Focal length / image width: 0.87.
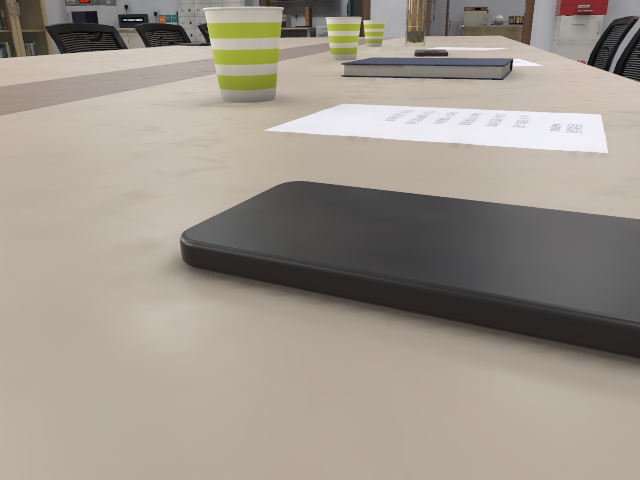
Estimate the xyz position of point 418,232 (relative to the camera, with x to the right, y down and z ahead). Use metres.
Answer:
(0.029, -0.002, 0.163)

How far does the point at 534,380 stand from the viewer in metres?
0.110

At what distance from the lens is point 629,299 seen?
0.122 metres

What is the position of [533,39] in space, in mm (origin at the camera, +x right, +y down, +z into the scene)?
(2109, -1980, 5517)

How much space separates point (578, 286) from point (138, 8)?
709.4 centimetres

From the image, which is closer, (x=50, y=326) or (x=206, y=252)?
(x=50, y=326)

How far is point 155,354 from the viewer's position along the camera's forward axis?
0.395 ft

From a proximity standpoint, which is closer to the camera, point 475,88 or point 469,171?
point 469,171

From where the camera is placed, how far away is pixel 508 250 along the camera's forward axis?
14.9cm

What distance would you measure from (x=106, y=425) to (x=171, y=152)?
23.7cm

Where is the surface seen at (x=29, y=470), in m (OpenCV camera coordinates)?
(-0.046, 0.037, 0.089)

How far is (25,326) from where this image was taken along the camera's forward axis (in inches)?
5.21

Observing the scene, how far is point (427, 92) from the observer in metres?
0.580

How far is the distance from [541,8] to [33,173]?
6.037m

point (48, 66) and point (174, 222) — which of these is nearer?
point (174, 222)

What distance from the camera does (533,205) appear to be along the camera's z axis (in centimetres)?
21.5

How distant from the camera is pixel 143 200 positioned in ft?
0.749

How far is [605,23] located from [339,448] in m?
6.258

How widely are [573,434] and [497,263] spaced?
0.053 metres

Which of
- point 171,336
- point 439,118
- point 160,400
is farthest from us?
point 439,118

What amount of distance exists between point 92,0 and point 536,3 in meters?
4.628

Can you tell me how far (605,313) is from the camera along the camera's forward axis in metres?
0.116

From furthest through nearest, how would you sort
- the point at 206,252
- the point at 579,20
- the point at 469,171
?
the point at 579,20 → the point at 469,171 → the point at 206,252
